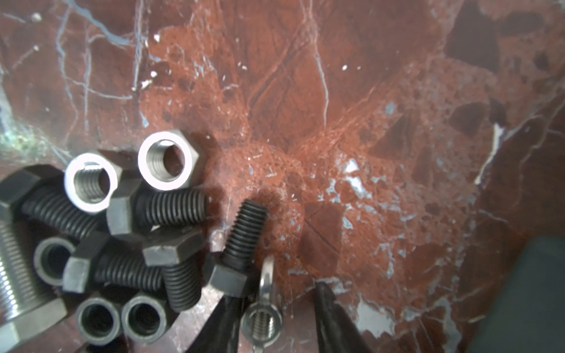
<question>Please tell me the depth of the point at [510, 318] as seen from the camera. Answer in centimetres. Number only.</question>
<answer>8.4</answer>
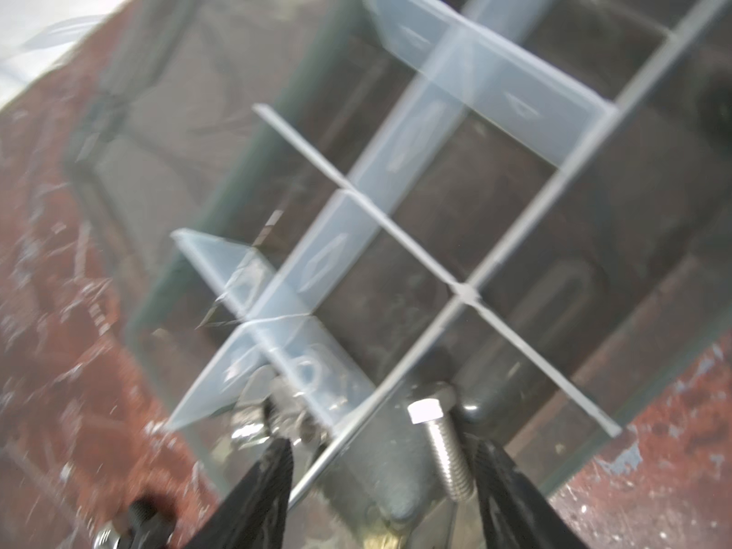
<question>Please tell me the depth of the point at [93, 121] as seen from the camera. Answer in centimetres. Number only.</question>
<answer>27.9</answer>
